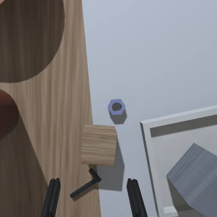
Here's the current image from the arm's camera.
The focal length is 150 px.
Distance from the claw tips to the hex key is estimated at 2.7 inches.
Laterally, the tray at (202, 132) lies away from the gripper tips by 4.6 inches to the right.
The forward distance from the fingertips along the tool axis to the cube at (98, 145) is 1.3 inches.
